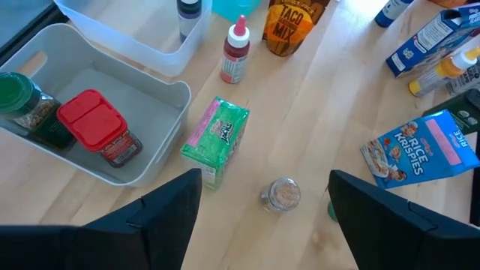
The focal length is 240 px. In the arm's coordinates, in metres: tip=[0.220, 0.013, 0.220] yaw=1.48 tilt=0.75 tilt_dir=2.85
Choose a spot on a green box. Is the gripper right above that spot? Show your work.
Green box: at (217, 139)
Spot straight below the gripper: (218, 216)
Offset right in the image ≈ -0.014 m
Offset up in the image ≈ 0.060 m
Image right, in the arm's axes = (cos(yaw), sin(yaw)) = (cos(1.48), sin(1.48)) = (0.091, 0.996)
Image up, in the arm's axes = (-sin(yaw), cos(yaw)) = (-0.996, 0.091)
Move = offset right × image right + offset up × image up = -0.014 × (0.091, 0.996) + 0.060 × (-0.996, 0.091) = (-0.061, -0.008) m
Target = tip + move = (0.220, 0.013) + (-0.061, -0.008) = (0.159, 0.005) m
Distance to move = √((-0.061)² + (-0.008)²) = 0.062 m
Lined up (within 0.02 m)? 0.062 ≥ 0.02, so no
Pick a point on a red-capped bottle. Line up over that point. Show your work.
Red-capped bottle: at (234, 52)
Spot straight below the gripper: (218, 216)
Offset right in the image ≈ 0.005 m
Offset up in the image ≈ 0.203 m
Image right, in the arm's axes = (cos(yaw), sin(yaw)) = (cos(1.48), sin(1.48)) = (0.091, 0.996)
Image up, in the arm's axes = (-sin(yaw), cos(yaw)) = (-0.996, 0.091)
Move = offset right × image right + offset up × image up = 0.005 × (0.091, 0.996) + 0.203 × (-0.996, 0.091) = (-0.202, 0.023) m
Target = tip + move = (0.220, 0.013) + (-0.202, 0.023) = (0.018, 0.036) m
Distance to move = √((-0.202)² + 0.023²) = 0.203 m
Lined up to begin with (within 0.02 m)? 0.203 ≥ 0.02, so no
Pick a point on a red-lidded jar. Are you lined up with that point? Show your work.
Red-lidded jar: at (98, 128)
Spot straight below the gripper: (218, 216)
Offset right in the image ≈ -0.136 m
Offset up in the image ≈ 0.079 m
Image right, in the arm's axes = (cos(yaw), sin(yaw)) = (cos(1.48), sin(1.48)) = (0.091, 0.996)
Image up, in the arm's axes = (-sin(yaw), cos(yaw)) = (-0.996, 0.091)
Move = offset right × image right + offset up × image up = -0.136 × (0.091, 0.996) + 0.079 × (-0.996, 0.091) = (-0.091, -0.128) m
Target = tip + move = (0.220, 0.013) + (-0.091, -0.128) = (0.129, -0.115) m
Distance to move = √((-0.091)² + (-0.128)²) = 0.157 m
Lined up (within 0.02 m)? 0.157 ≥ 0.02, so no
